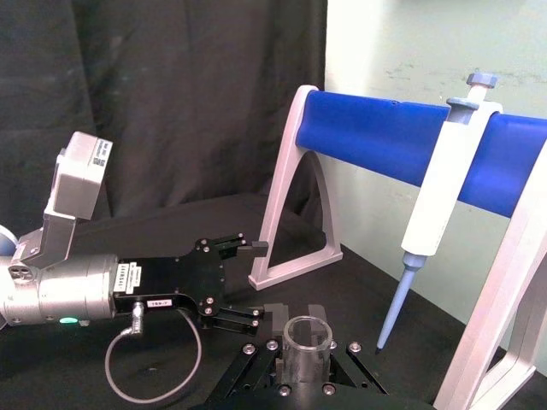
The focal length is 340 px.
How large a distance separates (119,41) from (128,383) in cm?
55.1

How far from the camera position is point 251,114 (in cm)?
76.9

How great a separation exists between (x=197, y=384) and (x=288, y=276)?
8.31 inches

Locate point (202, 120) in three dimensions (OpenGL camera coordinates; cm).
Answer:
(-14.9, 18.2, -71.9)

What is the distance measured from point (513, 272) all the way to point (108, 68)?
2.163 ft

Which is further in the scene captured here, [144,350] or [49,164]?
[49,164]

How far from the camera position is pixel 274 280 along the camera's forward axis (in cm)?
50.0

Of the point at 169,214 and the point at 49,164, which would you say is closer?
the point at 49,164

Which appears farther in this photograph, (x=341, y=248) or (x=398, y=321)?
(x=341, y=248)

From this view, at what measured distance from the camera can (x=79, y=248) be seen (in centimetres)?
59.6

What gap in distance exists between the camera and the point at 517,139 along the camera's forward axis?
0.761 feet

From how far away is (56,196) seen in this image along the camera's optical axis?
20.4cm

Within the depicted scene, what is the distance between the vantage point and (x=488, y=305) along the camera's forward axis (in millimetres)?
239

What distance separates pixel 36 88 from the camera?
0.555 m

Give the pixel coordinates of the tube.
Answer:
(307, 341)

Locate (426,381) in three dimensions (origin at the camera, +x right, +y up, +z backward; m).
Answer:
(0.165, -0.189, -0.358)

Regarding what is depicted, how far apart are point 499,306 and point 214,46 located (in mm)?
651

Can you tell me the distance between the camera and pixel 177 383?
0.346m
